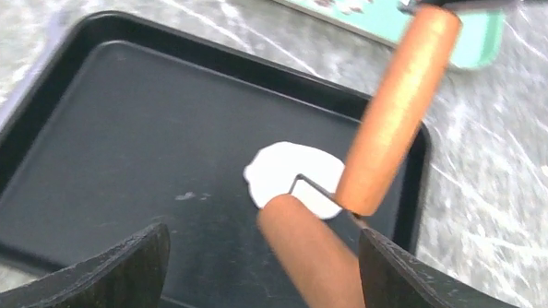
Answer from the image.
For the brown wooden roller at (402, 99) to be kept by the crop, which half of the frame should be trimmed off, left or right?
Answer: left
If the black tray at (152, 111) swapped spots with whatever lies at the centre of the frame, would the centre item head left or right?
Answer: left
A tool is carried from the brown wooden roller straight over to the soft white dough. Does it head right or left in the picture?
Answer: left
If a ripple spread out evenly in all directions from the camera, which object would it pass second, the brown wooden roller or the soft white dough?
Answer: the soft white dough
If this image were a map with north pointing down, which of the brown wooden roller or the soft white dough would lie further north?
Answer: the soft white dough
